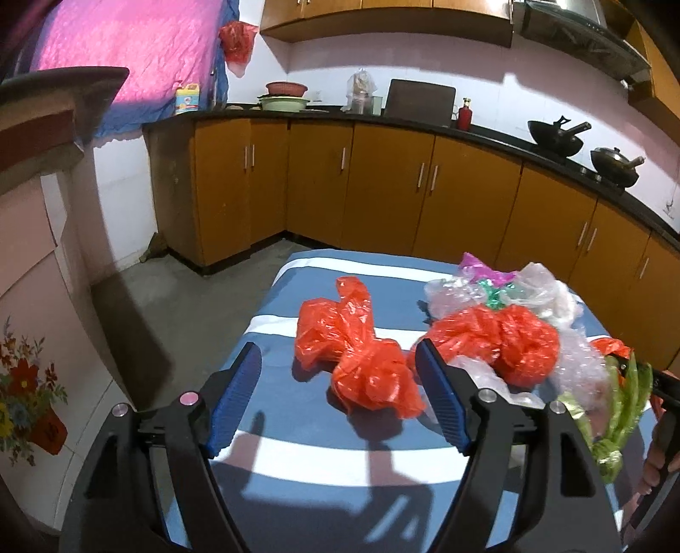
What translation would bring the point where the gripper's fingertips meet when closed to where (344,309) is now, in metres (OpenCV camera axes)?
(0.004, -0.009, 0.073)

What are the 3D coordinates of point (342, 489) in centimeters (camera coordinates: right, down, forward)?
(0.2, 13.6, 12.7)

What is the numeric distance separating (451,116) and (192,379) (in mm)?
1790

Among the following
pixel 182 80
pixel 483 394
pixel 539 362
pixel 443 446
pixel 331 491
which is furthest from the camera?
pixel 182 80

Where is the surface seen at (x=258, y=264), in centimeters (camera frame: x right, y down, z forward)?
(-43.3, -6.0, 134.6)

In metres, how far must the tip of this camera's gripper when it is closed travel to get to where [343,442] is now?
0.087

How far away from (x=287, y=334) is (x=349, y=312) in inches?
3.08

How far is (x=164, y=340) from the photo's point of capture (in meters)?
0.826

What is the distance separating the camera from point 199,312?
3.256ft

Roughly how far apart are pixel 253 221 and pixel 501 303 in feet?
4.169

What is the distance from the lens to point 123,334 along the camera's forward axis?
798mm

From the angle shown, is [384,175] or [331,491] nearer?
[331,491]

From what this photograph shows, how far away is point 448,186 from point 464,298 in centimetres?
90.5

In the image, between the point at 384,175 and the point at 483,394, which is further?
the point at 384,175

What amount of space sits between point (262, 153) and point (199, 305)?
780 millimetres

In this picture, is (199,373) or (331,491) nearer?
(331,491)

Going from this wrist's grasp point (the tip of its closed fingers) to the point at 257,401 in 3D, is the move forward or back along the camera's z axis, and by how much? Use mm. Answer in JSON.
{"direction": "forward", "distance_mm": 48}

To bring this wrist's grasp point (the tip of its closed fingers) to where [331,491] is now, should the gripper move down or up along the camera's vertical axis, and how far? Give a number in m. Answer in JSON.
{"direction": "down", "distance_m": 0.102}

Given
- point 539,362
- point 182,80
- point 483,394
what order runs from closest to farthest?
point 483,394, point 539,362, point 182,80

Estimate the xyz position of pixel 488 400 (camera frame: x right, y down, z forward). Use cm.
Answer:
(4.8, 4.0, 6.7)

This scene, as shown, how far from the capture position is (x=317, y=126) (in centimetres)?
115.8

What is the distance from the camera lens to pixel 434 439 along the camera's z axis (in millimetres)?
161

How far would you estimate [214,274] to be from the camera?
1.230 m

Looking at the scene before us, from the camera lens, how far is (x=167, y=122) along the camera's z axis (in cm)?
86.8

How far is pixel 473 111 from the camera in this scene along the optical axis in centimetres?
118.1

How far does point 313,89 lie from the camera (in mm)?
1615

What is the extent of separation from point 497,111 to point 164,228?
2070 mm
